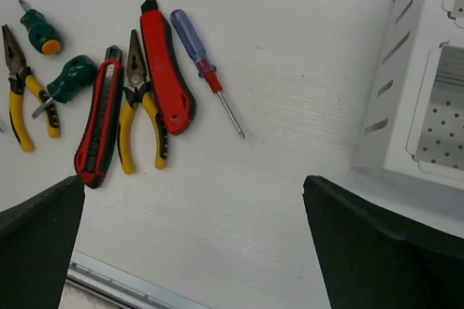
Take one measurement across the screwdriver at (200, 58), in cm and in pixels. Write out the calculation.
True size ~ 15.6 cm
Opposite edges: (174, 10), (243, 137)
Apparent size = sqrt((243 - 174)**2 + (137 - 10)**2) = 145 px
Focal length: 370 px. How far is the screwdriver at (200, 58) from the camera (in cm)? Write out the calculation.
Depth = focal length * true size / apparent size = 370 * 15.6 / 145 = 39.8 cm
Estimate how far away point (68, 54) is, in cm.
44.0
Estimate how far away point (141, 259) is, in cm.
39.4
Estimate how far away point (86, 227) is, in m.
0.414
